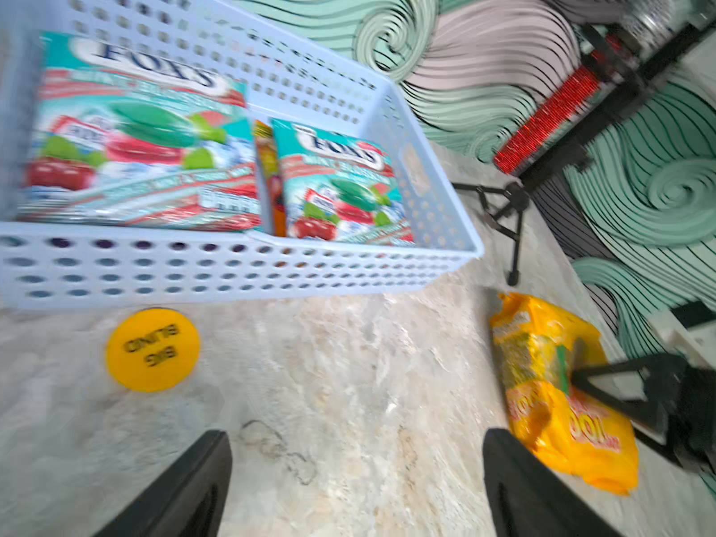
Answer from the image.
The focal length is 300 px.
how far the spot at pixel (65, 39) from the spot at pixel (475, 409)
[centimeters] 43.7
Give me the depth of the spot at pixel (60, 273). [centimeters] 14.4
How far off is the spot at pixel (377, 108) from whoever took this picture in centimeters? 41.1
How much farther into the scene does the spot at pixel (475, 409) lie than the spot at pixel (65, 39) in centimeters? 9.8
What's the depth of the spot at pixel (381, 229) in this frame in centimeters? 29.0
